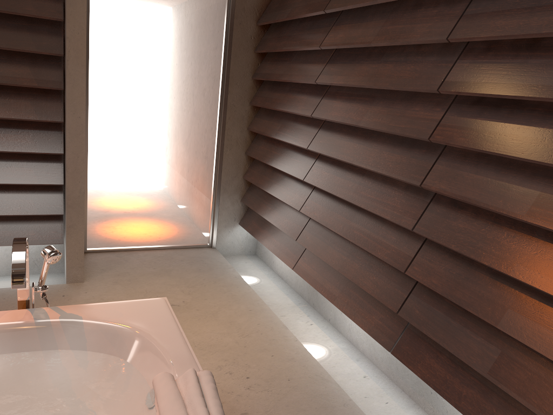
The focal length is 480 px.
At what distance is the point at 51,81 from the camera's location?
9.05ft

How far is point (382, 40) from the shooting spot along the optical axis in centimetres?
217

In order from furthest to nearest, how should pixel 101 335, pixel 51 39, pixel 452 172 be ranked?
pixel 51 39
pixel 452 172
pixel 101 335

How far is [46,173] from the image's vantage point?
9.48 feet

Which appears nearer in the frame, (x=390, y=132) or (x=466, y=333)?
(x=466, y=333)

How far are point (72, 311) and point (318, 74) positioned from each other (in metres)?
1.84

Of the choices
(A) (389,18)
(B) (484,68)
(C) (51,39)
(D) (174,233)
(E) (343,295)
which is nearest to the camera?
(B) (484,68)

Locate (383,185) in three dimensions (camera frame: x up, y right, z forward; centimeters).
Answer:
(11, 51, 227)

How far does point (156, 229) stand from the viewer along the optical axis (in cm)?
361

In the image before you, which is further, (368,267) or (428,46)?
(368,267)

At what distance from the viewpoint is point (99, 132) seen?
3262 millimetres

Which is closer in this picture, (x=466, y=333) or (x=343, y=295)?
(x=466, y=333)

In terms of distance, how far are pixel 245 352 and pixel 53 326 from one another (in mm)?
1085

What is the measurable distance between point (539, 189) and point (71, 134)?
2.34m

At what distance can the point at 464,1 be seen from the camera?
1843 mm

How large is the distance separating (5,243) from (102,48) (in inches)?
54.0

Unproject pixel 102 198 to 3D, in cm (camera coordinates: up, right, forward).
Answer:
(6, -123, 339)

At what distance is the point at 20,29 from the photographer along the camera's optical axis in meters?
2.67

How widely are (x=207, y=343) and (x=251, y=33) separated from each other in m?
2.23

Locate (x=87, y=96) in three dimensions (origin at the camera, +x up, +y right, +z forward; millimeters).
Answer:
(731, -1253, 3170)

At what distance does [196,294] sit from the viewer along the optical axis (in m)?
2.95

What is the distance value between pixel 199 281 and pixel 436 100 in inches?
74.8

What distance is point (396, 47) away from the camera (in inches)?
87.9
